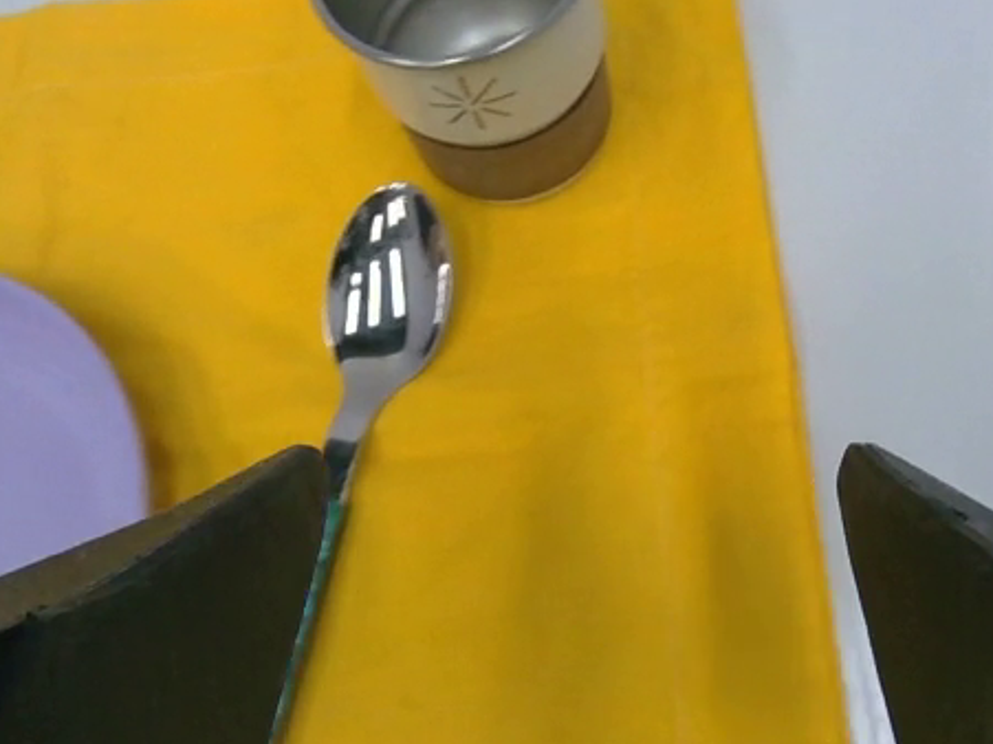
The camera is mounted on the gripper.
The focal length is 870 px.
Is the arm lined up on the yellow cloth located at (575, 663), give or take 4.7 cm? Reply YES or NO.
NO
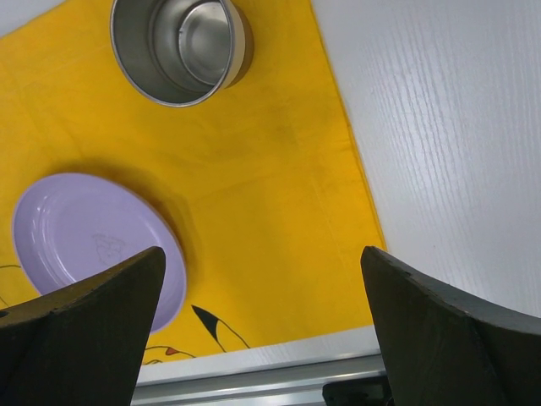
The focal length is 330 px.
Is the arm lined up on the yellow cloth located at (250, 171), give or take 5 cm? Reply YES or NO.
NO
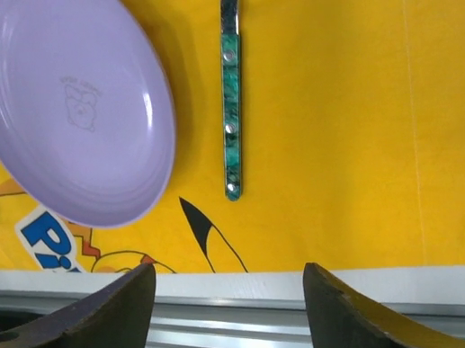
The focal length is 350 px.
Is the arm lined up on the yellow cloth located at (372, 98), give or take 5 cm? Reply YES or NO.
NO
